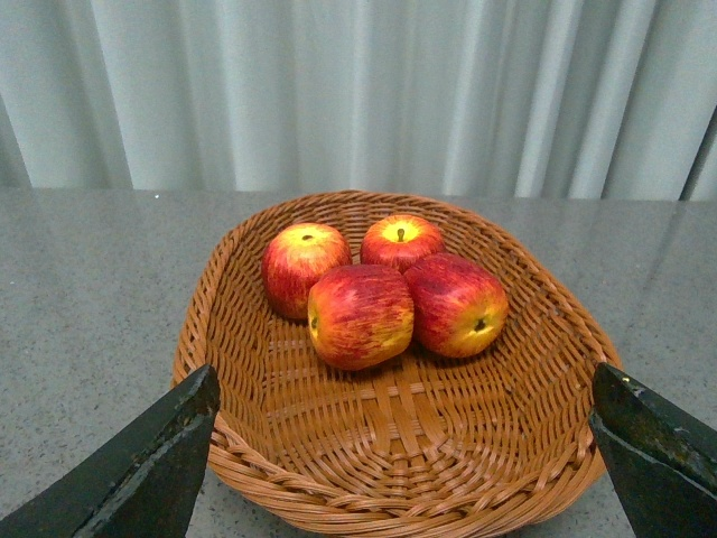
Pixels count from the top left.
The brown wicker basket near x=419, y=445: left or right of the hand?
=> The answer is right.
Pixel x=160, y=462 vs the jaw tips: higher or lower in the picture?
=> Pixel x=160, y=462 is lower in the picture.
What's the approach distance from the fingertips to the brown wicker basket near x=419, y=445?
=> Looks like 9.2 cm.
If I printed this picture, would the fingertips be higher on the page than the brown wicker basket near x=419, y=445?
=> Yes.
